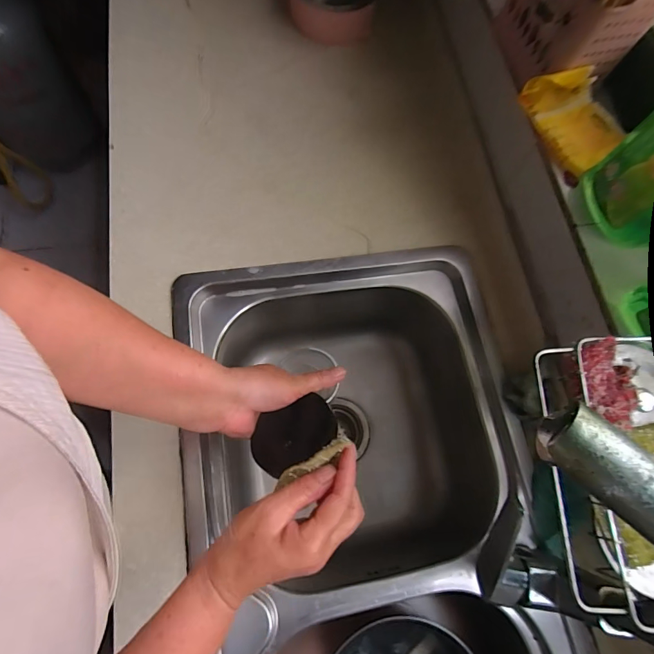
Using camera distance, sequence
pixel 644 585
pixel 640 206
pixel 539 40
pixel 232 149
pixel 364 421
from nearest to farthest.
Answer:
1. pixel 644 585
2. pixel 640 206
3. pixel 539 40
4. pixel 232 149
5. pixel 364 421

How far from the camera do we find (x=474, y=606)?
572 mm

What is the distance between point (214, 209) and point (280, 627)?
51.5 centimetres

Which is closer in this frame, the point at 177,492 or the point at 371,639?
the point at 177,492

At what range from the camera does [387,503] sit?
629 mm

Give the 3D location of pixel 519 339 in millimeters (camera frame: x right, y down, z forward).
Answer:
(246, 16, 522)

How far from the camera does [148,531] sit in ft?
1.415

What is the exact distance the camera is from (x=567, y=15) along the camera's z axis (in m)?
0.427

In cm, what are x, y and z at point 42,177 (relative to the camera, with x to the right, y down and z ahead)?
(-97.6, -51.4, 140.1)

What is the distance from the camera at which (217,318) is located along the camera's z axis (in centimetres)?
52.0

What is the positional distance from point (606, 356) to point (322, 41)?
2.230 feet

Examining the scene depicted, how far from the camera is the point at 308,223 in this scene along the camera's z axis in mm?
578

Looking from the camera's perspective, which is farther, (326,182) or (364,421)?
(364,421)

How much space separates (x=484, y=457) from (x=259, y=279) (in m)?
0.432

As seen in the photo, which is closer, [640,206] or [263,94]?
[640,206]

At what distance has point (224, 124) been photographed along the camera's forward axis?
24.90 inches

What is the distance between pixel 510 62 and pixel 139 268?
0.550 metres

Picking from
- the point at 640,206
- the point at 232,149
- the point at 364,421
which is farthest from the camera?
the point at 364,421

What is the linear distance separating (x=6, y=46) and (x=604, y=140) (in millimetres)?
1532

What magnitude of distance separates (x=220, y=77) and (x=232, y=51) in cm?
5.7

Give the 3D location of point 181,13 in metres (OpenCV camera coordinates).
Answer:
(-0.252, -0.545, 0.708)

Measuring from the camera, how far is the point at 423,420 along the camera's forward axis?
0.682 m

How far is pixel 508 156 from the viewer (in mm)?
553
